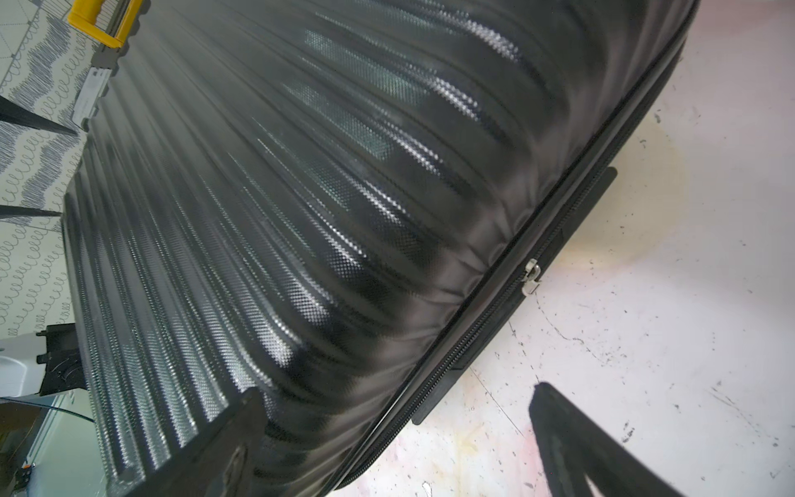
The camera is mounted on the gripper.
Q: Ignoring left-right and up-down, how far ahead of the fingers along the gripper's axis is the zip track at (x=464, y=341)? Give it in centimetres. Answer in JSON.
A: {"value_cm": 5.7}
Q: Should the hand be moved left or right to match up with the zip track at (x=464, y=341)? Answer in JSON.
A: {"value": "right"}
